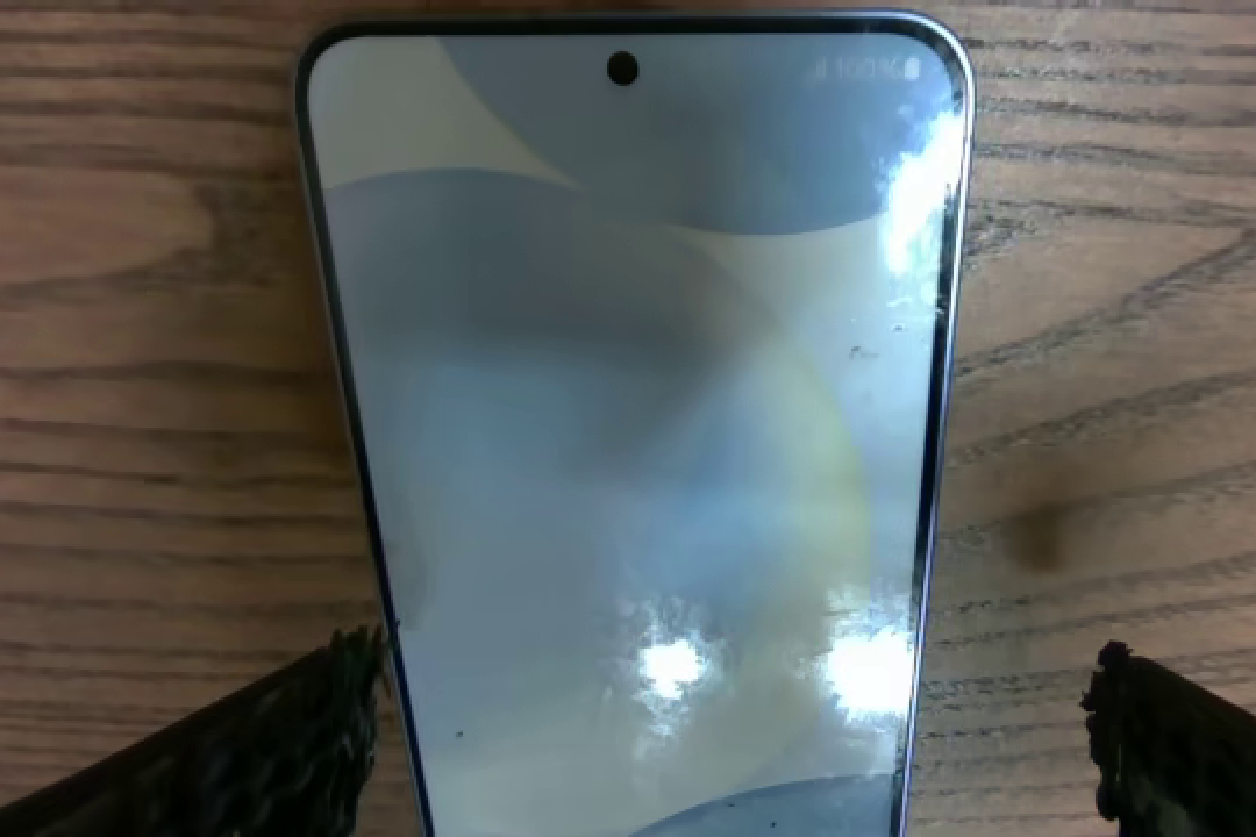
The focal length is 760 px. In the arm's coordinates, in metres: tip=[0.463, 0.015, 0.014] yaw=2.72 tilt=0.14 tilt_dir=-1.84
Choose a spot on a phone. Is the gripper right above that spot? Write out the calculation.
Phone: at (638, 198)
Where the gripper would land: (736, 640)
Error right in the picture ≈ -0.011 m
Error up in the picture ≈ 0.060 m
Picture right, in the arm's axes = (cos(yaw), sin(yaw)) = (cos(2.72), sin(2.72)) = (-0.912, 0.409)
Picture up, in the arm's axes = (-sin(yaw), cos(yaw)) = (-0.409, -0.912)
Move = error right × picture right + error up × picture up = -0.011 × (-0.912, 0.409) + 0.060 × (-0.409, -0.912) = (-0.015, -0.059) m
Target = tip + move = (0.463, 0.015) + (-0.015, -0.059) = (0.448, -0.044) m
Distance to move = √((-0.015)² + (-0.059)²) = 0.061 m
Lined up (within 0.02 m)? 0.061 ≥ 0.02, so no
